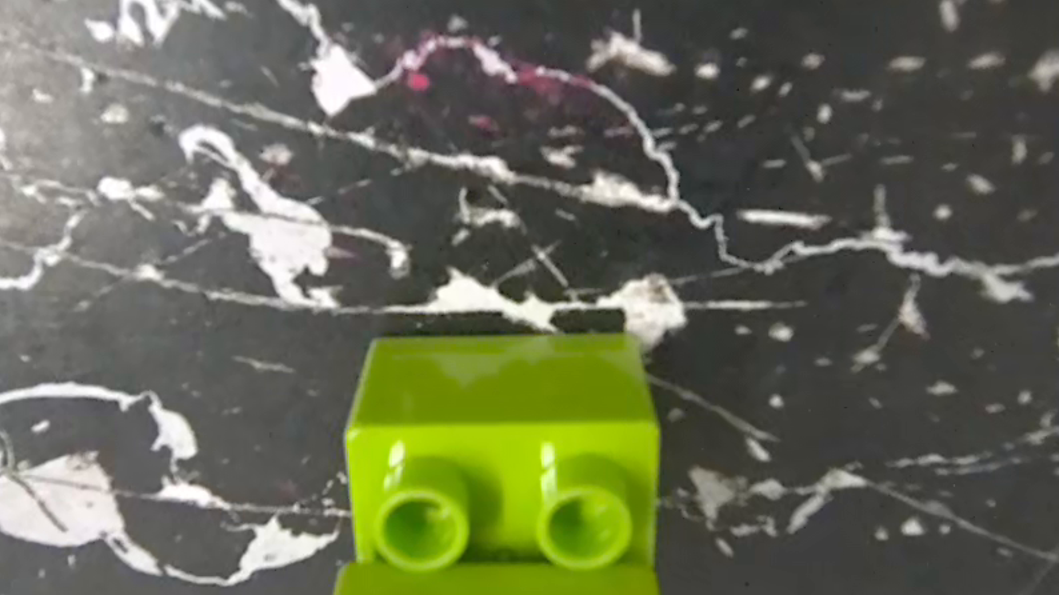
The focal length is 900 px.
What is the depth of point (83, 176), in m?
0.101
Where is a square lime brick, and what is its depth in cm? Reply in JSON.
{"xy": [502, 436], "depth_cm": 8.3}
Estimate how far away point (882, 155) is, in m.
0.099
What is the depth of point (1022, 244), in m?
0.102
